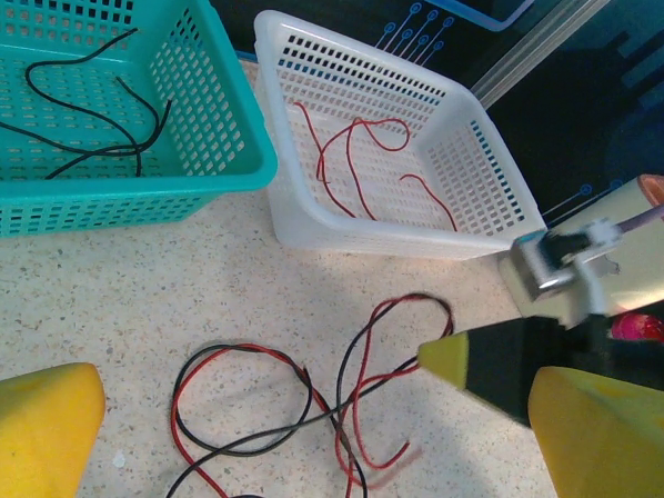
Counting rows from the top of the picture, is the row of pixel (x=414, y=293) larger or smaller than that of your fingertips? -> smaller
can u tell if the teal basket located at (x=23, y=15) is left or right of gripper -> left
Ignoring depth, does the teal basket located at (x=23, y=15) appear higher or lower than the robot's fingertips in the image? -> higher
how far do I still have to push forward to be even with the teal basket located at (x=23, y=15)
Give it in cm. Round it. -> 35 centimeters
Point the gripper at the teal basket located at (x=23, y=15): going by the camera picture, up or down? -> up
